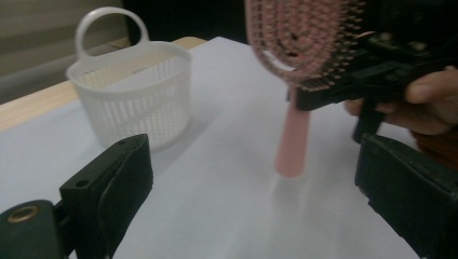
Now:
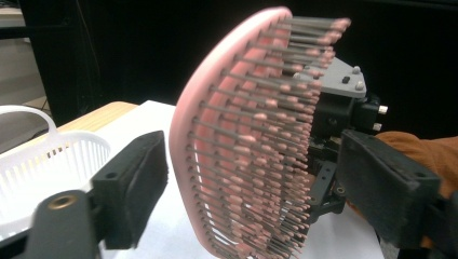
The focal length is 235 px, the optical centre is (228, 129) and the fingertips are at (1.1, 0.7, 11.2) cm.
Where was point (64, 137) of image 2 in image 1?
[152, 46]
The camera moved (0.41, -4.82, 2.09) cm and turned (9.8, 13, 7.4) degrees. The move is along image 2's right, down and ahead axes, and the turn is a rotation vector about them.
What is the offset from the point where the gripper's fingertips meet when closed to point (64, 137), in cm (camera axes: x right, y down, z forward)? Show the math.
Same point in image 1: (152, 46)
Lens distortion: small
Without the rotation = (152, 46) rotated by (-9.8, -13, -7.4) degrees = (84, 97)
Disparity in y = 97 - 137 = -40 px
Pixels from centre = 97 - 129 = -32 px
Depth = (focal length · move down - pixels from centre · move ahead) / disparity = (235 · (-4.82) - (-32) · 2.09) / (-40) = (-1132.7 - (-66.88)) / (-40) = -1065.82 / (-40) = 26.6 cm
Right of the camera ≈ -18.8 cm
Down from the camera ≈ 1.0 cm
From the fingertips = (right, down, depth) - fingertips = (-18.8, 1.0, 26.6) - (1.1, 0.7, 11.2) = (-19.9, 0.3, 15.4) cm
Would closing now pinch that exact spot? no
